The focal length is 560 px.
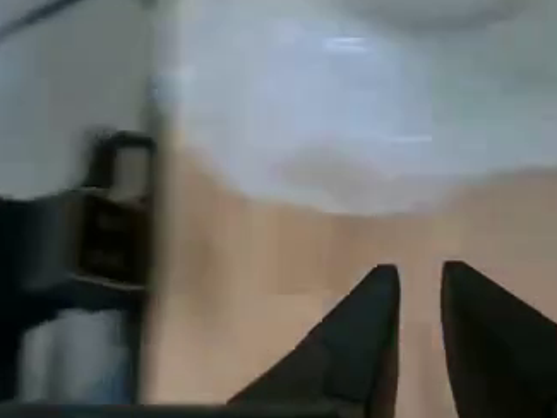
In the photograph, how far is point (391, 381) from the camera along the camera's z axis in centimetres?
6.9

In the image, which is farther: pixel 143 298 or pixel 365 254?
pixel 143 298

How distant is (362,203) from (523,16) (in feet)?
0.34

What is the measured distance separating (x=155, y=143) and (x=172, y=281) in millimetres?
87

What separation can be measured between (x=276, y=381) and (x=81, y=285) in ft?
0.69

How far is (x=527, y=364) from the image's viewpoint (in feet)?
0.20

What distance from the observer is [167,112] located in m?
0.33

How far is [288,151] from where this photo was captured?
26.8 cm

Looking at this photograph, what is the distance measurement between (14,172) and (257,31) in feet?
4.99

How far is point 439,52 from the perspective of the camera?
0.777 ft

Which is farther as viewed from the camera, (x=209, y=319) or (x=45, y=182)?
(x=45, y=182)

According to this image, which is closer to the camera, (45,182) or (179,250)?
(179,250)

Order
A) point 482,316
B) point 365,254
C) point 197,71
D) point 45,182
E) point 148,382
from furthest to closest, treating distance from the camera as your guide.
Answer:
point 45,182 → point 197,71 → point 148,382 → point 365,254 → point 482,316

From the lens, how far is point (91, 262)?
25.7 centimetres

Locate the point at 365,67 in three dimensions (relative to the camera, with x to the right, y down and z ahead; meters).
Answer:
(0.042, -0.067, 0.258)

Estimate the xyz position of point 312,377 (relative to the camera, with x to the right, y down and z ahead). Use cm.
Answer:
(0.4, 1.9, 6.2)

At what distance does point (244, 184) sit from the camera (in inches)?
10.95

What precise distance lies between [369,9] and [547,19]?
90 millimetres

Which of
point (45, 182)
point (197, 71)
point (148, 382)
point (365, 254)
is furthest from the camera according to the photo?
point (45, 182)

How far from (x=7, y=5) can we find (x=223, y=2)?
1.99 metres

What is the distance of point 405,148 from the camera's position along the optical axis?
23.1cm

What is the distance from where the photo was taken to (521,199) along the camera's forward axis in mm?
194

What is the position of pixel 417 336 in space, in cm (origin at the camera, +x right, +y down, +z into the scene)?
(5.2, 4.8, 20.2)
